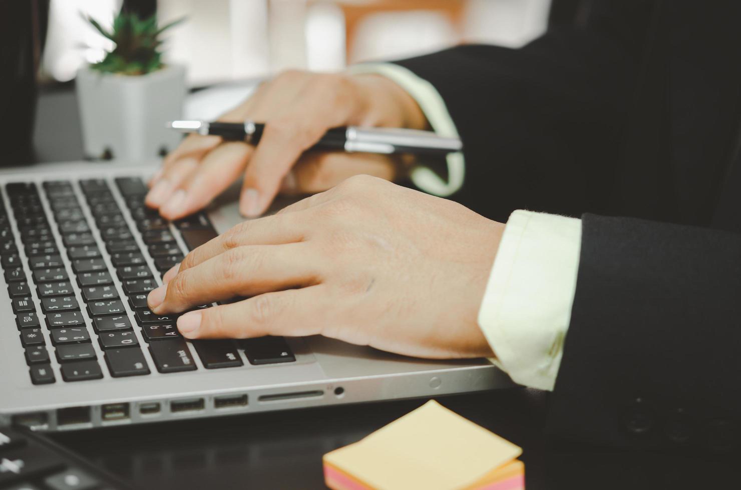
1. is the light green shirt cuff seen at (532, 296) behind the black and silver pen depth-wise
no
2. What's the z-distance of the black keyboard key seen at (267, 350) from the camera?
~0.418 metres
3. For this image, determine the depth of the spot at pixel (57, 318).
~0.429 metres
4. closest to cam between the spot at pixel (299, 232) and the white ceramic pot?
the spot at pixel (299, 232)
